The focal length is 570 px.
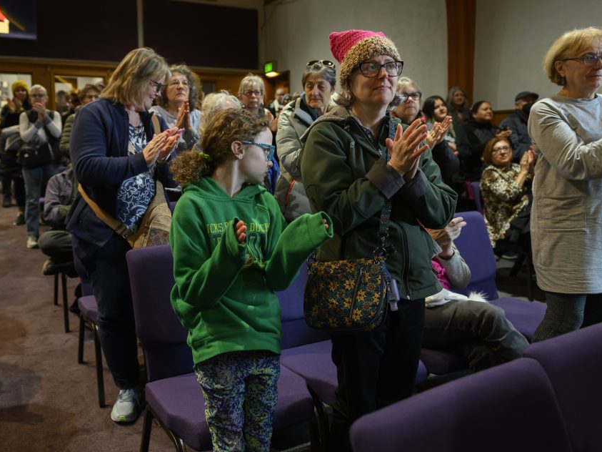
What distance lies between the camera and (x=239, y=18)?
43.0ft

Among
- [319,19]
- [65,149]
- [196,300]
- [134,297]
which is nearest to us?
[196,300]

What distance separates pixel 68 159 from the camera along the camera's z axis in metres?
5.61

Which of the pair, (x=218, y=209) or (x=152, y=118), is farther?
(x=152, y=118)

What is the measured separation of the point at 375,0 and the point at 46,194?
7.45 meters

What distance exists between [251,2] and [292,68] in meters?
2.25

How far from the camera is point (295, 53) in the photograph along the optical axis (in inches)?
477

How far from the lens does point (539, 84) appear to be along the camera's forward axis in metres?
6.94

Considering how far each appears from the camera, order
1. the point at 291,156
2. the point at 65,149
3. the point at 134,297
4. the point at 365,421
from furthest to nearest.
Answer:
the point at 65,149 > the point at 291,156 > the point at 134,297 > the point at 365,421

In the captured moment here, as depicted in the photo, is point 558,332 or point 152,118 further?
point 152,118

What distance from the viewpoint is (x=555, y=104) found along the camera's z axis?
2.09 meters

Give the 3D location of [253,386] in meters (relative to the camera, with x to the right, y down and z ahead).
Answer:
(-0.13, 0.44, 1.54)

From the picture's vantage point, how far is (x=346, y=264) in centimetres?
154

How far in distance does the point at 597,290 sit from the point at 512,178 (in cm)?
273

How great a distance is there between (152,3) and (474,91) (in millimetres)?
7528

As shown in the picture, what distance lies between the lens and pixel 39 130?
5.72 meters

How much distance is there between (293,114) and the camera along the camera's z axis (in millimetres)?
3037

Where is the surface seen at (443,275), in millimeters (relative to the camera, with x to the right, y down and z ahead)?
(605, 212, 2444)

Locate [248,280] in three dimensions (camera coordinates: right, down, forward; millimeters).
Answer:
(-139, 145, 1510)

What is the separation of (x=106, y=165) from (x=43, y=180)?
440cm

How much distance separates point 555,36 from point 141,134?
19.2ft

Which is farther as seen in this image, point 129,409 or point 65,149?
point 65,149

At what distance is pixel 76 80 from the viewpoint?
1321 centimetres
